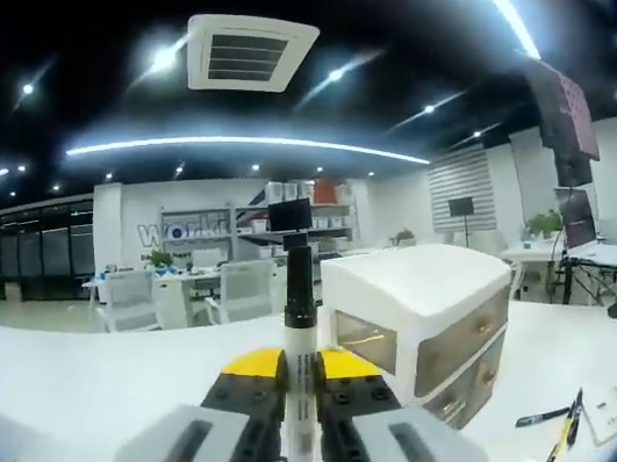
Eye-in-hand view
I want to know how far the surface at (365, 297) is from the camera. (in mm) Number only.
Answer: 212
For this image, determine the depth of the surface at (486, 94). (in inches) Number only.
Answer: 94.1
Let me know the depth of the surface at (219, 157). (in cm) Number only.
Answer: 419.2
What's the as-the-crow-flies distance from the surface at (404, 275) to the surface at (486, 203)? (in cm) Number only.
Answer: 516.5
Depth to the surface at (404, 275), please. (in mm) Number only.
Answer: 236
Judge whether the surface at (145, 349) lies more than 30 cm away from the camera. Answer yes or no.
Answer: Yes
